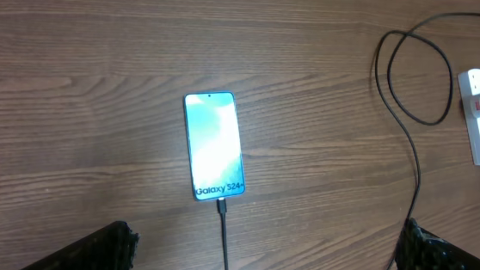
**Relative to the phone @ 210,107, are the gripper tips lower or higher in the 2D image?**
The gripper tips are lower in the 2D image.

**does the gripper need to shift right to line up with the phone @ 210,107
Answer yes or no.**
No.

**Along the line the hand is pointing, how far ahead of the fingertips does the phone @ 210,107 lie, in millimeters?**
323 millimeters or so.

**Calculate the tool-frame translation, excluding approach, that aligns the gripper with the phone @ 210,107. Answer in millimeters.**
You'd move 88 millimeters to the left and 68 millimeters down.

